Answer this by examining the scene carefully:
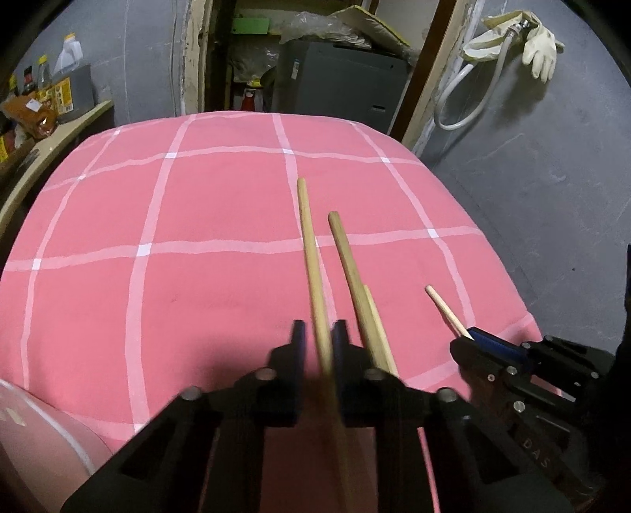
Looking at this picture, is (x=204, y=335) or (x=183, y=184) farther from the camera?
(x=183, y=184)

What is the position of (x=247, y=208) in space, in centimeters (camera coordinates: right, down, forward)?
(-4.8, -4.0, 15.8)

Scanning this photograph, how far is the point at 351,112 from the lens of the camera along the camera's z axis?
3.029 ft

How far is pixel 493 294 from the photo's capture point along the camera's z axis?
0.169 m

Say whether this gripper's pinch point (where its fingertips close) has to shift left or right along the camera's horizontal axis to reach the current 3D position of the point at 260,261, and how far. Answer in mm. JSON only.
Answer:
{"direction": "left", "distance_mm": 33}

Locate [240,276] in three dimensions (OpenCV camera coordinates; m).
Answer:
(-0.043, 0.005, 0.130)

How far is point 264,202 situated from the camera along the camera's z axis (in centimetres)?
16.5

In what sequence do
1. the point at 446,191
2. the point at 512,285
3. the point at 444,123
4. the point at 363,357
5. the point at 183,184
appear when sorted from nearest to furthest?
the point at 363,357, the point at 183,184, the point at 512,285, the point at 446,191, the point at 444,123

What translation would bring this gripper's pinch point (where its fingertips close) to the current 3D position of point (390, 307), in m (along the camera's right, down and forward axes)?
(0.045, -0.010, 0.010)

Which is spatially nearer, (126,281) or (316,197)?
(126,281)

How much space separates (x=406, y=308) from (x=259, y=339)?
9.0 cm

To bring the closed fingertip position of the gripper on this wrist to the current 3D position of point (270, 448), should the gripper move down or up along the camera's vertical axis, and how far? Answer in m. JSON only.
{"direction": "down", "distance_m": 0.047}

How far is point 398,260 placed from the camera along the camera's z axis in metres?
0.163

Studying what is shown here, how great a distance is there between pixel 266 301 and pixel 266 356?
3.0 centimetres

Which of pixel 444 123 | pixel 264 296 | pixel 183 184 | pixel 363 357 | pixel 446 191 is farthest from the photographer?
pixel 444 123

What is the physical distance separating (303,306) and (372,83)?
43.37 inches

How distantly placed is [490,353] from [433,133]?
0.811 m

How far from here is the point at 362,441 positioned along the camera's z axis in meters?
0.094

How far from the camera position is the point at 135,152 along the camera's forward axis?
0.546 ft

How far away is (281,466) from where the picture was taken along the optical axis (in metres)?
0.081

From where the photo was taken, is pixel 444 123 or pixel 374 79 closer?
pixel 444 123

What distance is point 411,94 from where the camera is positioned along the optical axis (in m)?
0.641

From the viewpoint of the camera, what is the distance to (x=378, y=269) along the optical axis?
0.155 m

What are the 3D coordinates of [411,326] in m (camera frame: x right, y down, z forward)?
(0.058, 0.036, 0.137)

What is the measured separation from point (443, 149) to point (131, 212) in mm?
914

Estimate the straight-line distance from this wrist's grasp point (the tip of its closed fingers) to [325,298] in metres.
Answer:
0.018

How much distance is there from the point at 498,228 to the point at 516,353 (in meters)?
0.639
